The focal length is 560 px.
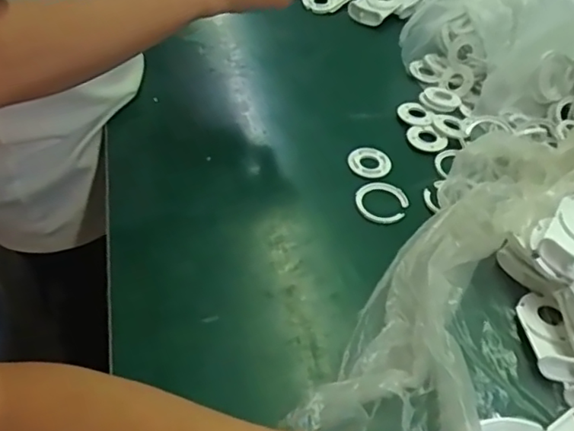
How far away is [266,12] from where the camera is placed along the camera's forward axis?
0.821 meters

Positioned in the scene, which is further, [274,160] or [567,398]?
[274,160]

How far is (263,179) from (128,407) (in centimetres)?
29.2

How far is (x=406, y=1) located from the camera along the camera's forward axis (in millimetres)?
835

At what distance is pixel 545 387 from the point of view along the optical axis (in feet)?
1.446

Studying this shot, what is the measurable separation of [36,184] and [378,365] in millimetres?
412

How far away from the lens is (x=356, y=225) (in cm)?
54.6

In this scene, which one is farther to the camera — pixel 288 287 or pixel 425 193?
pixel 425 193

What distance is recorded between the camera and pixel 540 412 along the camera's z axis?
1.395 ft

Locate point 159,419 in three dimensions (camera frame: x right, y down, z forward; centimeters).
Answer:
(-7.6, 12.1, 33.4)

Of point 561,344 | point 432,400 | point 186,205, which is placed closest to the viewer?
point 432,400

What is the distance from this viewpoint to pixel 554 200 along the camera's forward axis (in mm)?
475

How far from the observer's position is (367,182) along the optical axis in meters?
0.586

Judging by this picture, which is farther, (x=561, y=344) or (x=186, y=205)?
(x=186, y=205)

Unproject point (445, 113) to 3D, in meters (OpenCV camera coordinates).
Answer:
(0.188, -0.121, 0.666)

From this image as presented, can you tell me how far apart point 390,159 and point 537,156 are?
0.479 ft

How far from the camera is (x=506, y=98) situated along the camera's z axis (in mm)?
656

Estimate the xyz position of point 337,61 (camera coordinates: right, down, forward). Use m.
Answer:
(0.070, -0.214, 0.782)

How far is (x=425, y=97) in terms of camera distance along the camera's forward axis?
26.73 inches

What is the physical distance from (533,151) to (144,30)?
0.383 meters

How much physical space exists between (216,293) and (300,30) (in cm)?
49.2

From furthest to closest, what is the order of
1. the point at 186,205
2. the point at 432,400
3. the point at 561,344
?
the point at 186,205 > the point at 561,344 > the point at 432,400

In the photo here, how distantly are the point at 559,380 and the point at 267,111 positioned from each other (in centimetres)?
41.6
